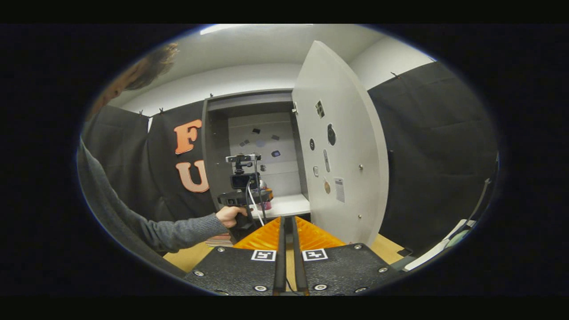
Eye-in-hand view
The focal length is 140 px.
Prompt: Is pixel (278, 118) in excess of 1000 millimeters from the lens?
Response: No.

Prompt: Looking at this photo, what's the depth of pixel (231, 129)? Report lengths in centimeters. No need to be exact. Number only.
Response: 72

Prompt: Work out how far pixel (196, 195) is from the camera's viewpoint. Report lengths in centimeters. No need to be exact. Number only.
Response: 93

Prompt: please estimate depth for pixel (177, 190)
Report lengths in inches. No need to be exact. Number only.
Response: 33

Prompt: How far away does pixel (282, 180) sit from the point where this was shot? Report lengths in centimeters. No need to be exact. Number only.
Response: 85

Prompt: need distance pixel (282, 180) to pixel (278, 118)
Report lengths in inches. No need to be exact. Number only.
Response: 17

